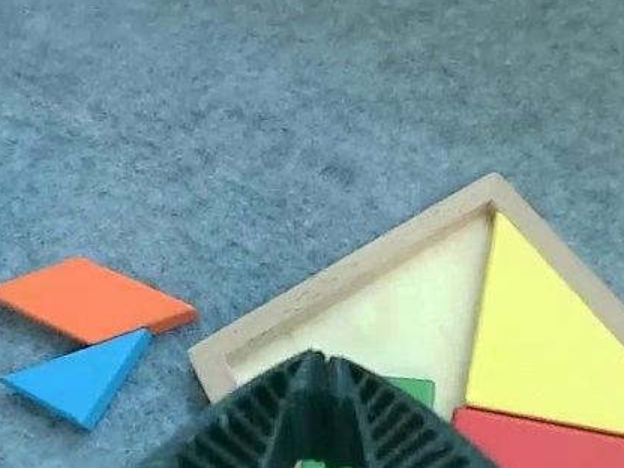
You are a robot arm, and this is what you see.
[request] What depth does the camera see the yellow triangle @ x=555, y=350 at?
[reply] About 0.198 m
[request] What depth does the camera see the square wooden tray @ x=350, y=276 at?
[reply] About 0.227 m
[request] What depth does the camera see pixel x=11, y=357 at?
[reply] About 0.238 m
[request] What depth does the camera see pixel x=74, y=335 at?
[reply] About 0.228 m
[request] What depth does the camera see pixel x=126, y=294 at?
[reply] About 0.234 m
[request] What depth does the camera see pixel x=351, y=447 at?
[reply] About 0.110 m
